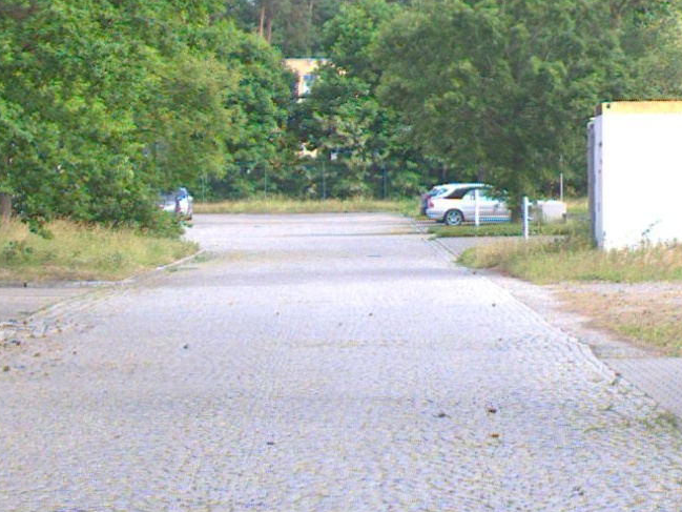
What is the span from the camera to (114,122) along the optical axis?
206 ft

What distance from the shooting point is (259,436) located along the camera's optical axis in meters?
22.4

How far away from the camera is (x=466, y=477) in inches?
764

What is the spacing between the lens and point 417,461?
20.5 metres

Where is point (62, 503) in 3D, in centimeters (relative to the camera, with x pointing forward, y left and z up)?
(1799, 139, -122)

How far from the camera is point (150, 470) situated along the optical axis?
65.4ft

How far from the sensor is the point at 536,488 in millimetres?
18764

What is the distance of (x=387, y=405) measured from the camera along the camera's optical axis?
1007 inches

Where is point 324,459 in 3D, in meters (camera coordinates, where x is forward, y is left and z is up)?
(20.51, 0.10, -1.15)

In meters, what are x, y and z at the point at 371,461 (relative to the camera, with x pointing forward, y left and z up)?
(20.54, -0.17, -1.16)

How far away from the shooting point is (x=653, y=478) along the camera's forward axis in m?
19.8

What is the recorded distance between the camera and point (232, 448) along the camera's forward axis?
2144 centimetres
